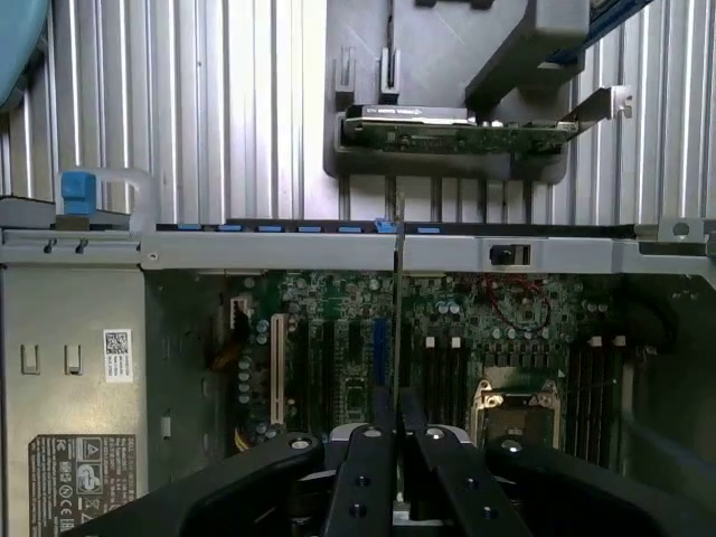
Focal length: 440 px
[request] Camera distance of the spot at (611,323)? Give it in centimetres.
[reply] 36.9 centimeters
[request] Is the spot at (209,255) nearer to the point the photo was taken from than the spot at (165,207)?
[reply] Yes
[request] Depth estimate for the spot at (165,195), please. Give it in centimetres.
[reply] 36.5 centimeters
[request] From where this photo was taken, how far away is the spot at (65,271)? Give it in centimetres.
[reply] 20.4 centimeters
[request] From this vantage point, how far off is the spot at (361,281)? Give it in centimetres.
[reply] 35.9 centimeters
